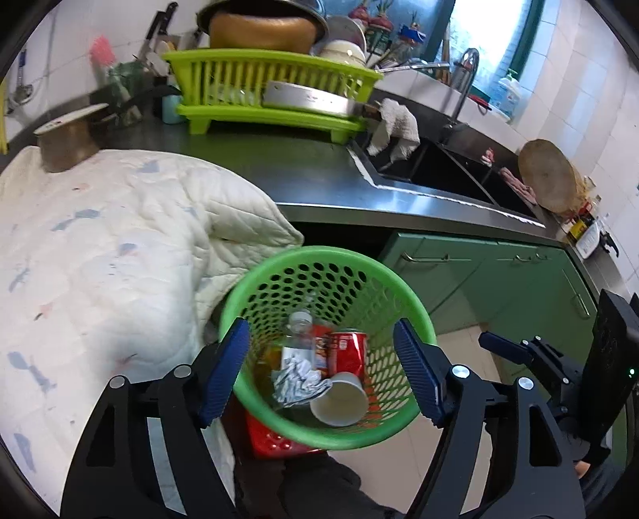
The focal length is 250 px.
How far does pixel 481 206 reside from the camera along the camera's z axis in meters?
0.49

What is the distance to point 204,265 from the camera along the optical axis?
0.31 metres

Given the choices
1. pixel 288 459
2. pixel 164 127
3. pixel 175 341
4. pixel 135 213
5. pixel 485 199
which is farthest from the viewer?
pixel 485 199

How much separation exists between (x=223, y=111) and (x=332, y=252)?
0.33 metres

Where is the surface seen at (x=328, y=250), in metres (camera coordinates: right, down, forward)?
(0.010, -0.011, 0.357)

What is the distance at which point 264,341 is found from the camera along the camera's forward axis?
423 millimetres

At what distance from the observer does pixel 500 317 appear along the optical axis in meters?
1.02

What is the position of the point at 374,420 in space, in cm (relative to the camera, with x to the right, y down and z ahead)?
(6.6, 20.3, 25.6)

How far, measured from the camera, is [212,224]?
0.967ft

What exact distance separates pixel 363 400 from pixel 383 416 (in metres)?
0.04

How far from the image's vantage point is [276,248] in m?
0.38

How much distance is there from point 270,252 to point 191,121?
317mm

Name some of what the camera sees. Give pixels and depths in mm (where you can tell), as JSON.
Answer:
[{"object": "lime dish rack", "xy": [256, 118], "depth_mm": 407}, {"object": "green perforated basket", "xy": [405, 290], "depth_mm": 344}, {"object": "steel pot", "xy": [66, 140]}, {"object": "sink", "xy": [435, 168], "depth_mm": 581}, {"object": "red soda can", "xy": [350, 353], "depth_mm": 377}, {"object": "clear plastic bottle", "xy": [298, 339]}]

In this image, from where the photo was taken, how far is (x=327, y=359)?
0.39 m

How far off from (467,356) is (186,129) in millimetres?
1410

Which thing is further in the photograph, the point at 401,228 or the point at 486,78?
the point at 486,78

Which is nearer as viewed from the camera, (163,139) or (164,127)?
(163,139)

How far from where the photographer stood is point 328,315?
1.485ft
